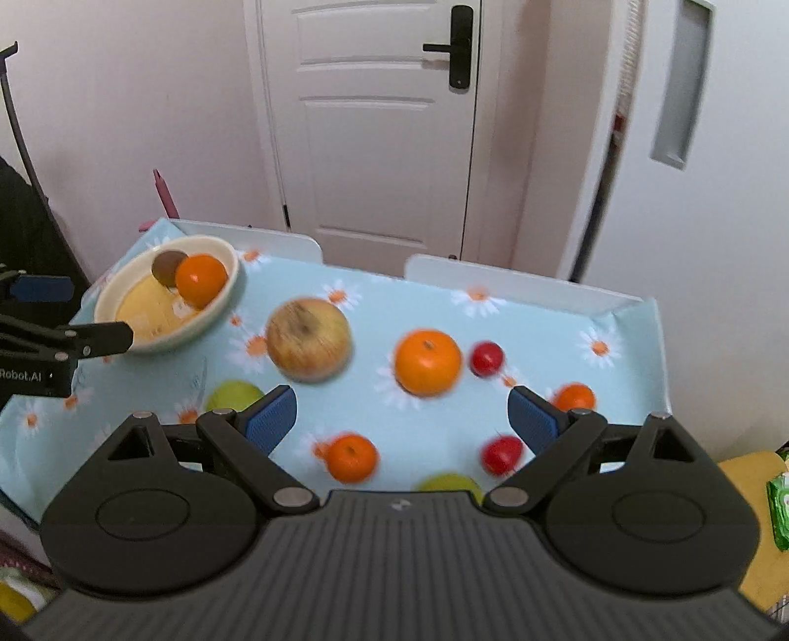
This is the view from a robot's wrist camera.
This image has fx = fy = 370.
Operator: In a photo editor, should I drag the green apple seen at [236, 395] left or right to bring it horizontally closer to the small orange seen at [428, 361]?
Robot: Right.
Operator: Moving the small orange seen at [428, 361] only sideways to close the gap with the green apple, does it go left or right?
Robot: Left.
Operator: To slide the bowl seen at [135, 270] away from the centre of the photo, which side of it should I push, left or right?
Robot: Right.
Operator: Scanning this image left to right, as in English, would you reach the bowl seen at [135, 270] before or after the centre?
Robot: Before.
